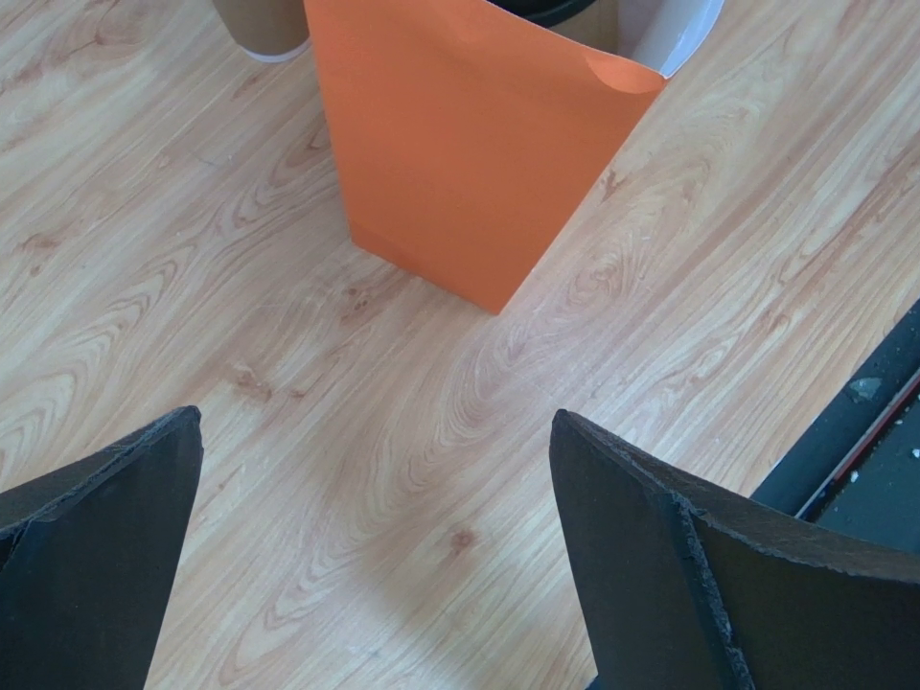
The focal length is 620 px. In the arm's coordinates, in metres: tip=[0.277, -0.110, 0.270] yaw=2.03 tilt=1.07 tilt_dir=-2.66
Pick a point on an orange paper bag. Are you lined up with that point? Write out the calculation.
Orange paper bag: pixel (486, 113)
Spot straight below the gripper: (393, 458)
Error right in the picture ≈ 0.034 m
Error up in the picture ≈ 0.105 m
Picture right, in the arm's axes = (cos(yaw), sin(yaw)) = (cos(2.03), sin(2.03)) = (-0.443, 0.896)
Picture up, in the arm's axes = (-sin(yaw), cos(yaw)) = (-0.896, -0.443)
Move = error right * picture right + error up * picture up = 0.034 * (-0.443, 0.896) + 0.105 * (-0.896, -0.443) = (-0.109, -0.016) m
Target = tip + move = (0.277, -0.110) + (-0.109, -0.016) = (0.168, -0.126) m
Length of the move = sqrt((-0.109)^2 + (-0.016)^2) = 0.110 m
Lined up (within 0.02 m)? 0.110 >= 0.02, so no
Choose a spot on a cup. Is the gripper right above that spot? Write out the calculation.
Cup: pixel (268, 39)
Spot straight below the gripper: (393, 458)
Error right in the picture ≈ -0.087 m
Error up in the picture ≈ 0.280 m
Picture right, in the arm's axes = (cos(yaw), sin(yaw)) = (cos(2.03), sin(2.03)) = (-0.443, 0.896)
Picture up, in the arm's axes = (-sin(yaw), cos(yaw)) = (-0.896, -0.443)
Move = error right * picture right + error up * picture up = -0.087 * (-0.443, 0.896) + 0.280 * (-0.896, -0.443) = (-0.212, -0.202) m
Target = tip + move = (0.277, -0.110) + (-0.212, -0.202) = (0.065, -0.312) m
Length of the move = sqrt((-0.212)^2 + (-0.202)^2) = 0.293 m
Lined up (within 0.02 m)? 0.293 >= 0.02, so no
